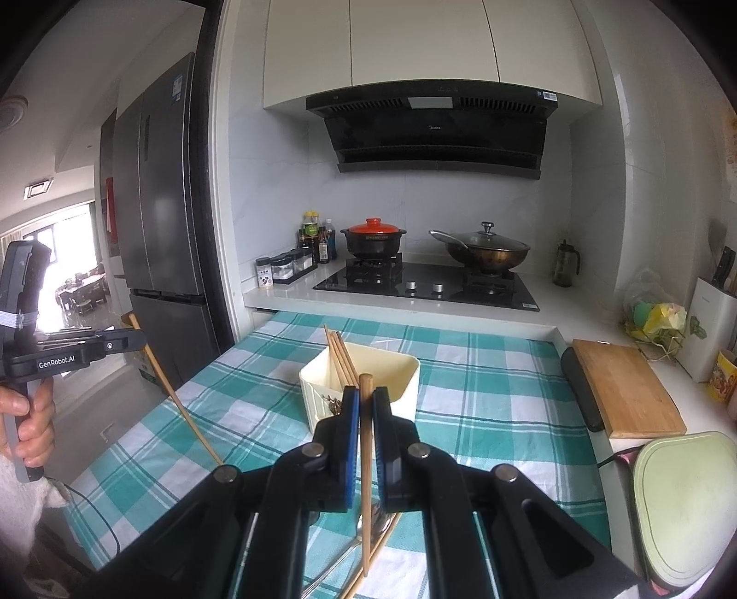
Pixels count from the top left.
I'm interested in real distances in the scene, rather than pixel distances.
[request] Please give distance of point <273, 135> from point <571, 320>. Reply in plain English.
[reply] Best guess: 128.7 cm.
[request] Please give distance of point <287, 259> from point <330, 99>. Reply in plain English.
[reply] Best guess: 63.9 cm.
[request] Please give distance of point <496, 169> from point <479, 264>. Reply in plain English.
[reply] Best guess: 47.2 cm.
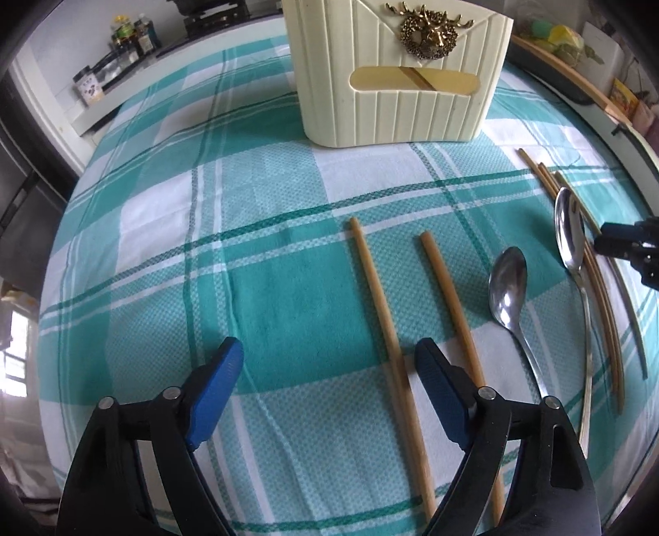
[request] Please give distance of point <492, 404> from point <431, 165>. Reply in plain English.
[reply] Best guess: 16.1 cm.
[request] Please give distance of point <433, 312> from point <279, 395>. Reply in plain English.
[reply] Best guess: 8.8 cm.
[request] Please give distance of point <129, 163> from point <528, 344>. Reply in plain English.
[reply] Best guess: 40.7 cm.
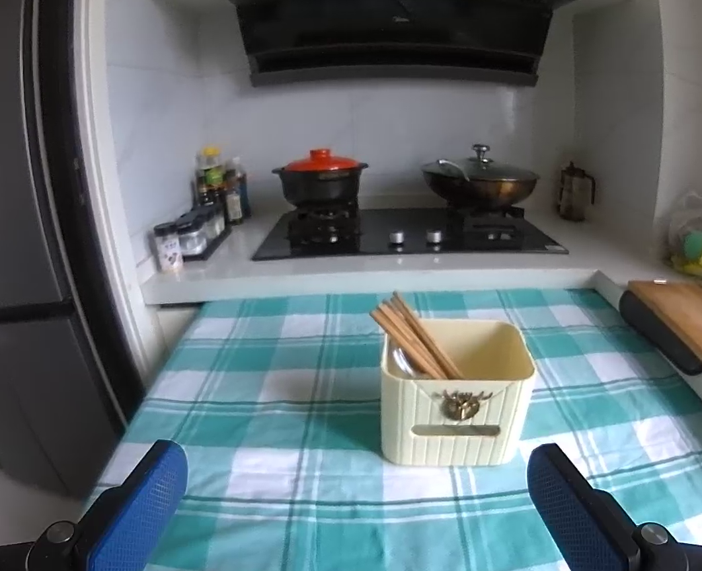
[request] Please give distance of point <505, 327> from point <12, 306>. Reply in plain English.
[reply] Best guess: 112.9 cm.
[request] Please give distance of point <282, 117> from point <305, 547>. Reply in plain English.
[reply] Best guess: 122.6 cm.
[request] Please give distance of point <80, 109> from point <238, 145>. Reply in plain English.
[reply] Best guess: 68.2 cm.
